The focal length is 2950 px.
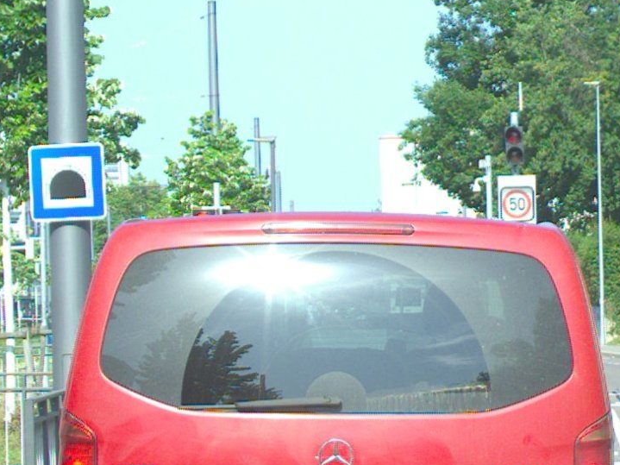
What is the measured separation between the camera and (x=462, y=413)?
9029mm

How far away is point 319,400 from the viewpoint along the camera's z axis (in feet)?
29.9

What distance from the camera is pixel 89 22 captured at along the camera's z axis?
112 ft

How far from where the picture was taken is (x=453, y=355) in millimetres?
9078
